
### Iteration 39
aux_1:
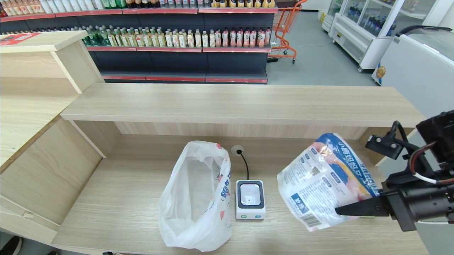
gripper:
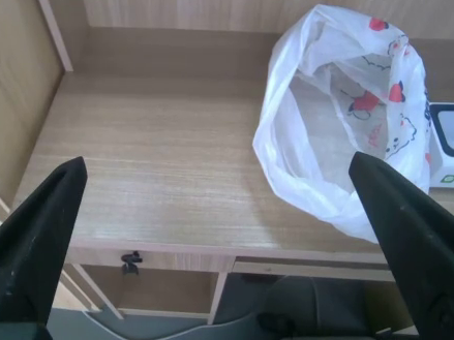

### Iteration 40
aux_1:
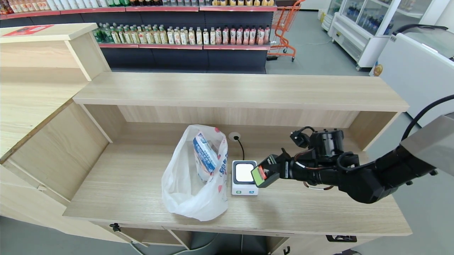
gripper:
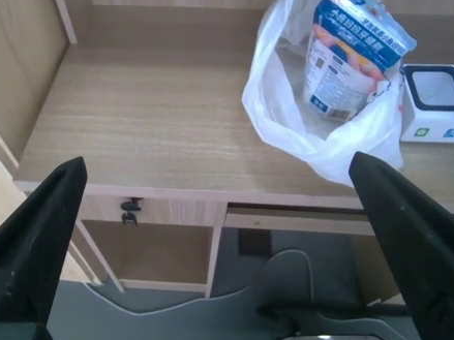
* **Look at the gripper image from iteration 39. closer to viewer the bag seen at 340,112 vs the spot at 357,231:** the spot at 357,231
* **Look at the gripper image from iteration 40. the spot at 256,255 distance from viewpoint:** 118.6 cm
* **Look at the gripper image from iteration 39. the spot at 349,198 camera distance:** 40.2 cm
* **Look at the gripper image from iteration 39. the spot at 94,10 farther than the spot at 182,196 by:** 18.7 cm
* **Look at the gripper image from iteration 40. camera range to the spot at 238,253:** 118.2 cm
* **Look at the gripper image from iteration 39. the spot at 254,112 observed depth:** 58.3 cm
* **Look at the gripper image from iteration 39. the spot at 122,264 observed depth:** 51.1 cm
